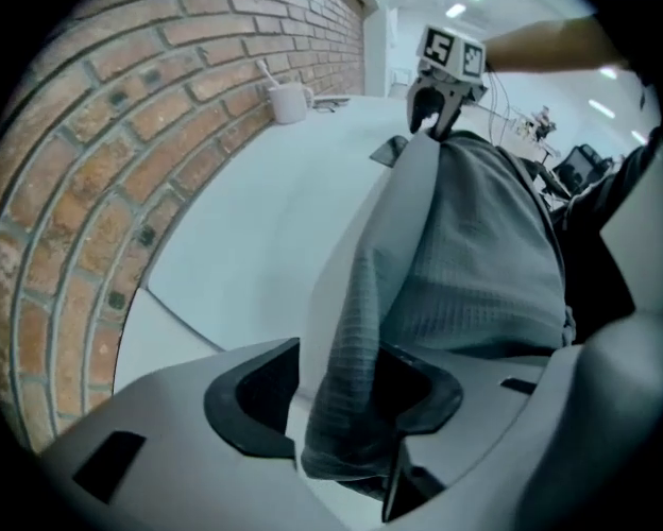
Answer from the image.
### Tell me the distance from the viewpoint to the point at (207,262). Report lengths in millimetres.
173

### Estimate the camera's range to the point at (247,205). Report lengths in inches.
8.1

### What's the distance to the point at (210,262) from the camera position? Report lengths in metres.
0.172

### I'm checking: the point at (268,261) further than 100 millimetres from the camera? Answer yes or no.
yes

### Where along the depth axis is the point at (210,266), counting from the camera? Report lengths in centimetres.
17.0

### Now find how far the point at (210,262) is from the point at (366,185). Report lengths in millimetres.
226

